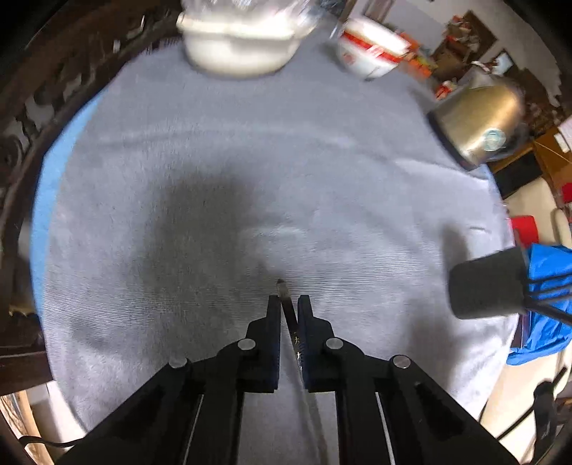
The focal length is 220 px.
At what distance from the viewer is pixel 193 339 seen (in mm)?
134

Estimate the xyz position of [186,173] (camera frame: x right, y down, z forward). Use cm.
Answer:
(-8.4, -6.1, 16.5)

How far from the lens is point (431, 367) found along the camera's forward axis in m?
0.17

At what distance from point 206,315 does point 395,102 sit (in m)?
0.43

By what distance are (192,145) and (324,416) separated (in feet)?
0.86

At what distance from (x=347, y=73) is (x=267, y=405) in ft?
1.53

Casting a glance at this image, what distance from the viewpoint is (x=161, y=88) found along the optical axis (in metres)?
0.18

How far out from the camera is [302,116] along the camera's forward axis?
0.717ft

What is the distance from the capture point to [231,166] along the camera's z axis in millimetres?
178

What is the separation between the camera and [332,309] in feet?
0.54

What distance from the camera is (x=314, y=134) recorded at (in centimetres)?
21.3

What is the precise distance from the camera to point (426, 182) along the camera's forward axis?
0.25 metres

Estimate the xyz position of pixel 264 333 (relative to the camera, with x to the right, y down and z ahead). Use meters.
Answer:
(-0.009, 0.038, 0.090)

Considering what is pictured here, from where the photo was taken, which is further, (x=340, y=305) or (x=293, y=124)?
(x=293, y=124)

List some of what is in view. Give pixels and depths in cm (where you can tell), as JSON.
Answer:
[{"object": "chopstick", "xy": [284, 291]}, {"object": "round counter", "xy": [214, 150], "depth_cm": 17.8}]

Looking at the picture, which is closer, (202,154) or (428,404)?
(428,404)

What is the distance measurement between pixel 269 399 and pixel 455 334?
0.23 meters

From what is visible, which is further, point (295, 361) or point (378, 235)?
point (378, 235)
